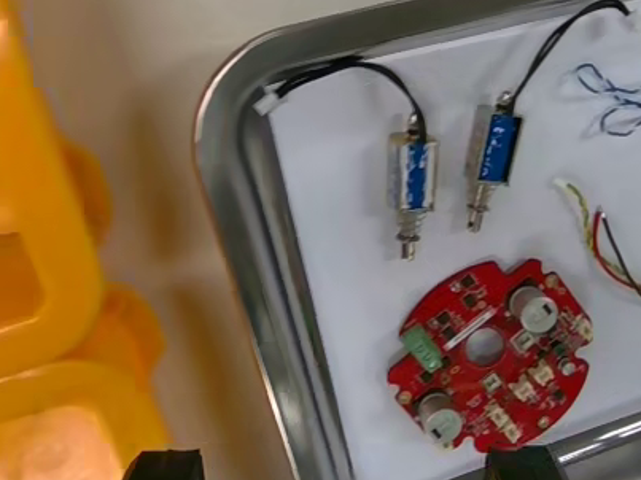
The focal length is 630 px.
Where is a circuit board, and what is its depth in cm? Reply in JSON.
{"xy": [493, 377], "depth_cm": 28.1}
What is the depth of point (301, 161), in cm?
24.2
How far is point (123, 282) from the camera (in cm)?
24.5
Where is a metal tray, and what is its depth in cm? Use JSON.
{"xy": [277, 318], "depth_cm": 23.2}
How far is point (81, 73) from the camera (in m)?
0.220
